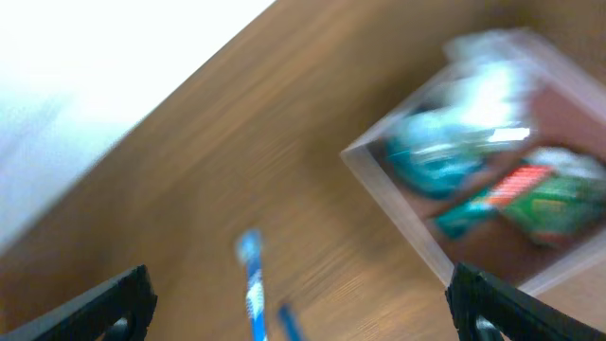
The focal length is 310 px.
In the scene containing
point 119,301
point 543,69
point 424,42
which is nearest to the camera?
point 119,301

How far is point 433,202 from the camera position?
0.366 m

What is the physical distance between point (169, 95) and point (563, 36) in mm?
581

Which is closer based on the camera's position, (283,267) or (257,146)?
(283,267)

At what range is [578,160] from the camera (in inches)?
12.10

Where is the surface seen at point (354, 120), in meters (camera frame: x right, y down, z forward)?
(0.070, -0.069, 0.425)

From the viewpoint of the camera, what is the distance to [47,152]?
510 millimetres

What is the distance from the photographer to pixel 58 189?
1.921 feet

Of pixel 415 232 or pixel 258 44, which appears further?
pixel 258 44

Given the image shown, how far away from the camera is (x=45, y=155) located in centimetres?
51.4

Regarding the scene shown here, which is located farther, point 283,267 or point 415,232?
point 283,267

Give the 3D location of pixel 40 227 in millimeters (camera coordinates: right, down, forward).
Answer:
(-514, 111, 594)

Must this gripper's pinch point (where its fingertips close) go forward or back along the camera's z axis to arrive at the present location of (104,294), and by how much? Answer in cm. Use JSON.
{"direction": "back", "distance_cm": 2.1}

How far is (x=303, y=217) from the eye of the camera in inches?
16.56

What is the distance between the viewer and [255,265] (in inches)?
16.90

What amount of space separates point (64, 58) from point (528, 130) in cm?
58.8

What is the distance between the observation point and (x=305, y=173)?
17.05 inches

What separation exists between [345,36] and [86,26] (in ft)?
1.151

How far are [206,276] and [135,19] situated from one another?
1.237 feet

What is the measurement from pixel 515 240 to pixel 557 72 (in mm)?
201

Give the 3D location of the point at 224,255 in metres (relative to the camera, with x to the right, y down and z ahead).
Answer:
(-0.115, 0.123, 0.448)

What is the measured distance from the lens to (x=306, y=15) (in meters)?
0.489

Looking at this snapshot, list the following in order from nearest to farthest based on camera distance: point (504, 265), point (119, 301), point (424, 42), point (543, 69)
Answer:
point (119, 301), point (504, 265), point (543, 69), point (424, 42)

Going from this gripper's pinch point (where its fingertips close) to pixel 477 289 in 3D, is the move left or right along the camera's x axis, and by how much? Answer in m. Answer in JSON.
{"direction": "right", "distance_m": 0.047}

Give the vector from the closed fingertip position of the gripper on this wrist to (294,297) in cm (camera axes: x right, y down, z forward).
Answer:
(-1.2, 13.2, 30.6)

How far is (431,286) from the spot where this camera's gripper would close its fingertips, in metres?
0.312

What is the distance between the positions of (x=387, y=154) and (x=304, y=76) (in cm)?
17.9
